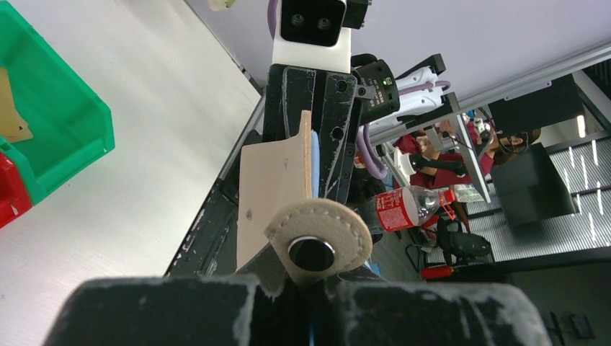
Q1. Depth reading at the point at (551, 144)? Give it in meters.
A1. Roughly 4.194 m.

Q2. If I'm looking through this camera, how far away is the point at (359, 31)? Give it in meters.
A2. Roughly 0.724 m.

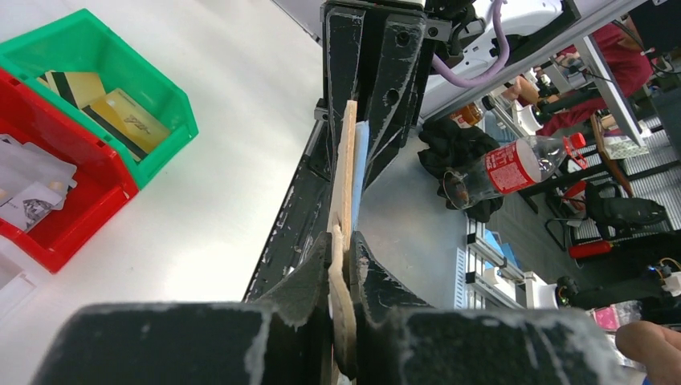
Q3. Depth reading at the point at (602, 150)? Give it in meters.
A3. Roughly 2.830 m.

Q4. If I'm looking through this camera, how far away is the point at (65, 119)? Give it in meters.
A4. Roughly 0.348 m.

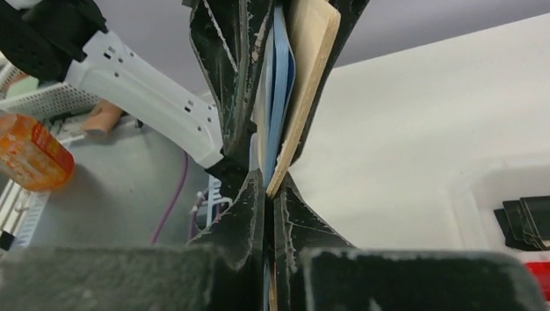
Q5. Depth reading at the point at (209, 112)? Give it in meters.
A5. Roughly 0.473 m.

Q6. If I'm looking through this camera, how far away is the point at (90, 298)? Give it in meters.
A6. Roughly 0.032 m.

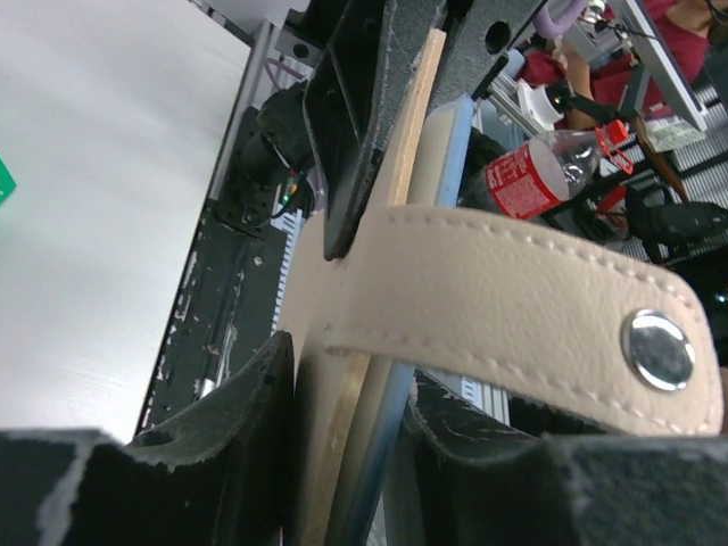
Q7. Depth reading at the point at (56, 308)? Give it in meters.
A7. Roughly 0.415 m.

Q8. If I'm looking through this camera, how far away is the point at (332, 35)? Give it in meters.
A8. Roughly 0.173 m.

